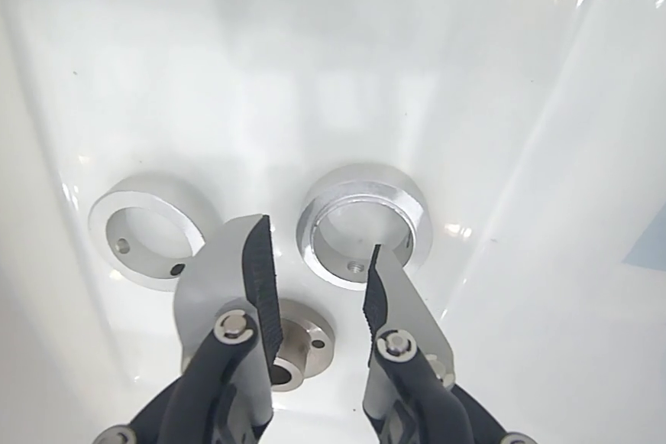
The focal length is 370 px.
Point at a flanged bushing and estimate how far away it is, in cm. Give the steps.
Location: (308, 348)
Opposite edges: (299, 386), (310, 306)
Apparent size = √((310 − 299)² + (386 − 306)²) = 81 px
Physical size ≈ 3.9 cm
Depth = focal length × physical size ÷ apparent size = 370 × 3.9 ÷ 81 = 17.8 cm
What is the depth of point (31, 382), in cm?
21.4
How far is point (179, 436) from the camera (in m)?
0.068
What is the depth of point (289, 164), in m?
0.134
